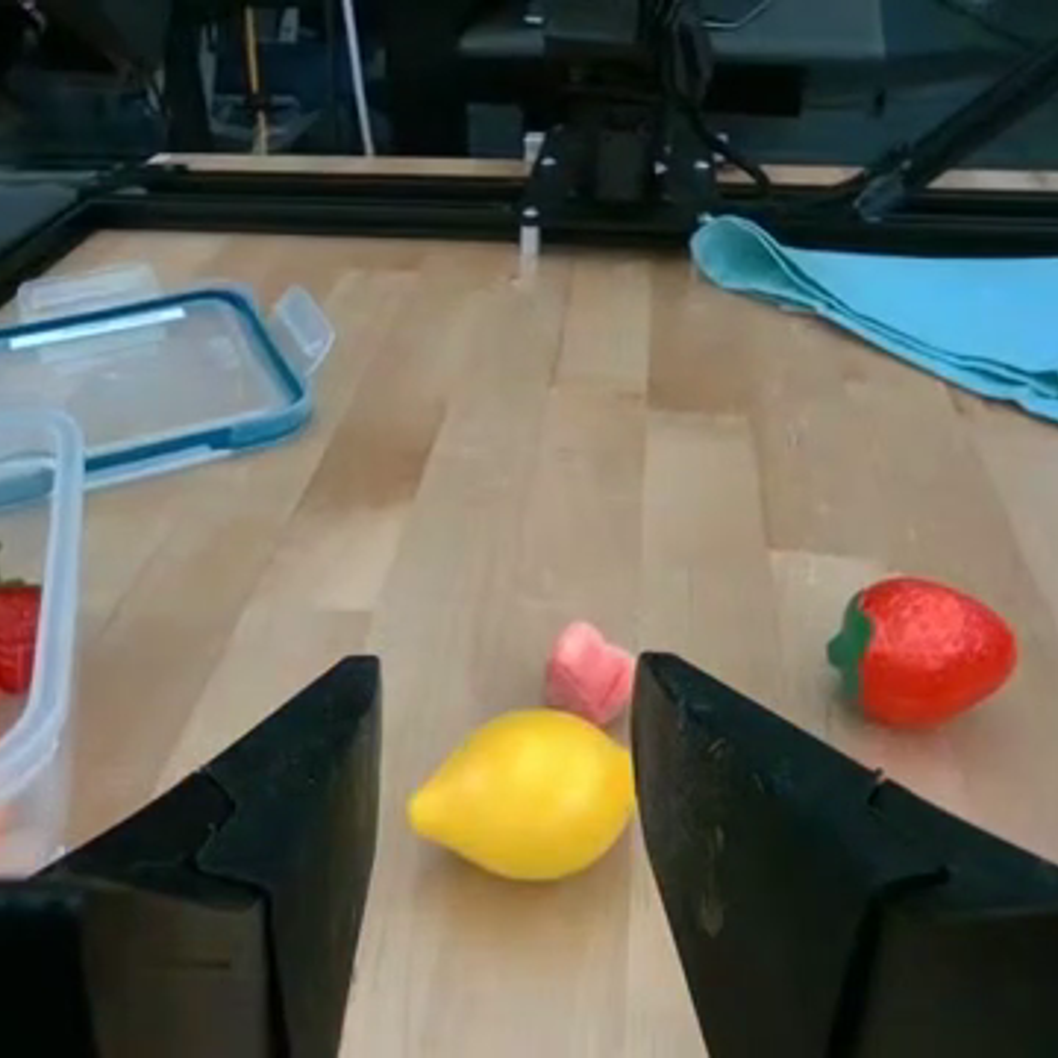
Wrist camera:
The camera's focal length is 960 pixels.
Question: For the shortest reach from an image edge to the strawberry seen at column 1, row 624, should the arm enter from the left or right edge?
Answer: left

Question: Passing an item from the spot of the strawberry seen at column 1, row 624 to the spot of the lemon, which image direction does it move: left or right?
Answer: right

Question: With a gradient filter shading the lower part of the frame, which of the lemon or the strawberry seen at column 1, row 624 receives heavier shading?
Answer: the lemon

